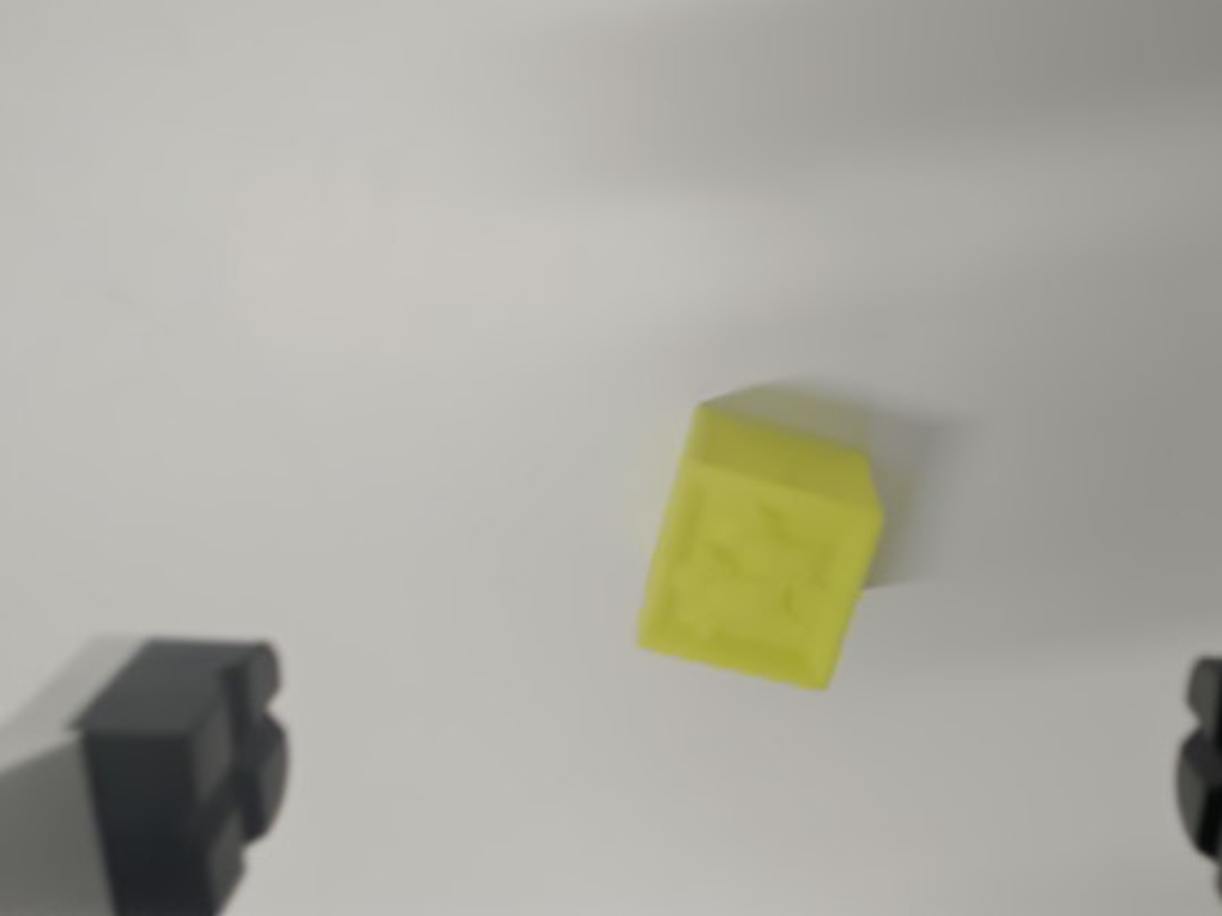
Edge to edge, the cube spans 55 millimetres.
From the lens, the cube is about 299 millimetres away.
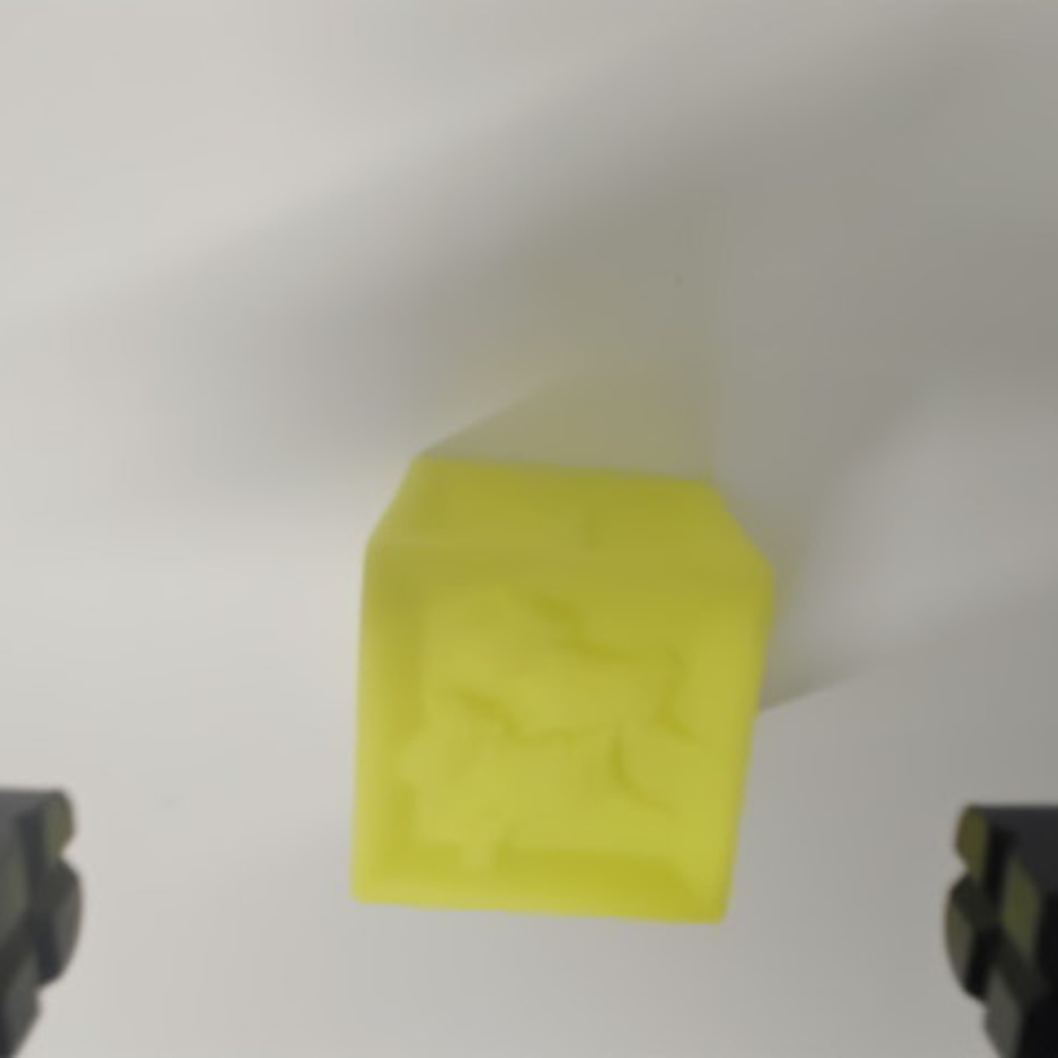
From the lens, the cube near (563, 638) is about 150 millimetres away.
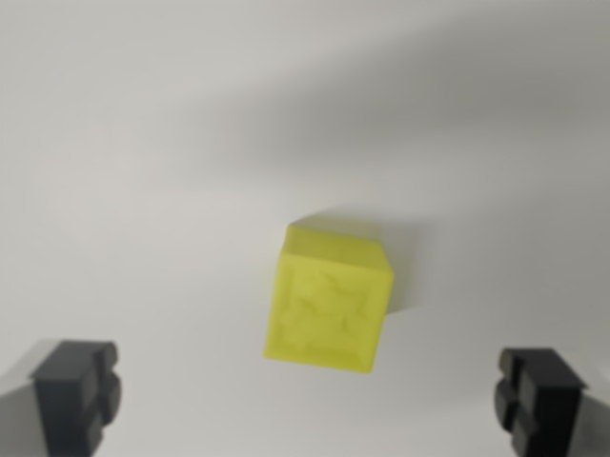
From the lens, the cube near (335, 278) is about 225 millimetres away.
